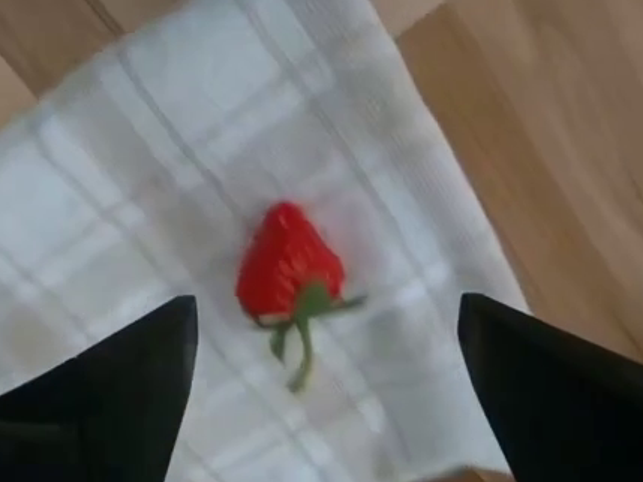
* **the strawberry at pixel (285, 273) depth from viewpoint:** 0.136 m.
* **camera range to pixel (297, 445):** 0.191 m.
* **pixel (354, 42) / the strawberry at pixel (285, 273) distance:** 0.066 m.
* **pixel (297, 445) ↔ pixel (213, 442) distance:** 0.034 m.
